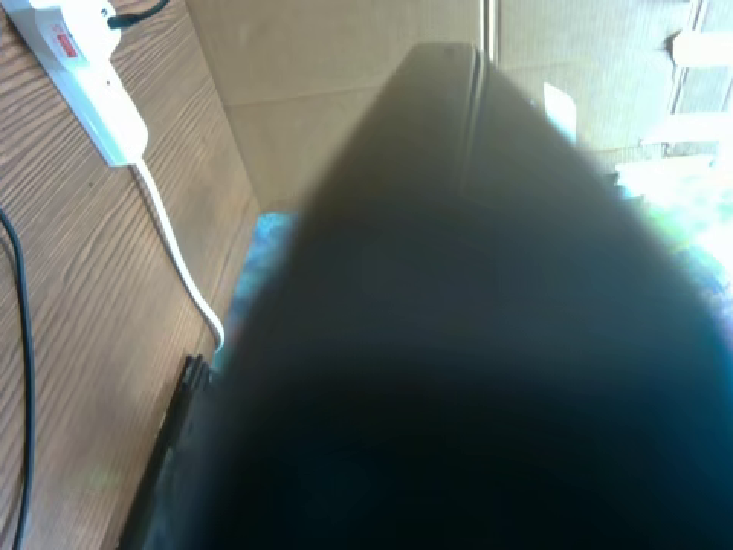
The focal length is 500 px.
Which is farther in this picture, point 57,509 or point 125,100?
point 125,100

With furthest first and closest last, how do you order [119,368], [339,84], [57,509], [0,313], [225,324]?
[339,84] > [225,324] > [119,368] > [57,509] > [0,313]

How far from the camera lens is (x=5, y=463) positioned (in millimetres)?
351

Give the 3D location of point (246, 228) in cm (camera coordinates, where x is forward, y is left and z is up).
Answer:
(86.4, 20.3, 8.0)

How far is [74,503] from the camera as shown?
407 mm

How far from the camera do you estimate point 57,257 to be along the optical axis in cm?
42.0

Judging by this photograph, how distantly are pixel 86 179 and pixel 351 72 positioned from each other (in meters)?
0.449

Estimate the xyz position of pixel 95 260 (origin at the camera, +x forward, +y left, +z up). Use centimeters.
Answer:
(46.6, 24.6, 1.3)

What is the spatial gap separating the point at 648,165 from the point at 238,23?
735 mm

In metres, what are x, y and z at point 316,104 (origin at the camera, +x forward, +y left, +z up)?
(0.814, 0.079, 0.277)

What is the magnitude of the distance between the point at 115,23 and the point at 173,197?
0.228 meters

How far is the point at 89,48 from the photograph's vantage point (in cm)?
40.6

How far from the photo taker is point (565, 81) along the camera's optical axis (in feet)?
2.532

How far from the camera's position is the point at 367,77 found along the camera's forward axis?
778 millimetres

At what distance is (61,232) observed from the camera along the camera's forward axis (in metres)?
0.429

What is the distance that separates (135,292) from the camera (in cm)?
52.2

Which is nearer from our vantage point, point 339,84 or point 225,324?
point 225,324

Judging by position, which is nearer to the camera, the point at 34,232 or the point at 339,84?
the point at 34,232

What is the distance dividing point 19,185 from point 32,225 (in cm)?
3.1

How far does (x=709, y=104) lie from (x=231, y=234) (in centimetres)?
82.1

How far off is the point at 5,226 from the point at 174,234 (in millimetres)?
247

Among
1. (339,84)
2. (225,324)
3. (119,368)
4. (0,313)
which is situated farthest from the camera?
(339,84)

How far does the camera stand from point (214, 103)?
30.78 inches
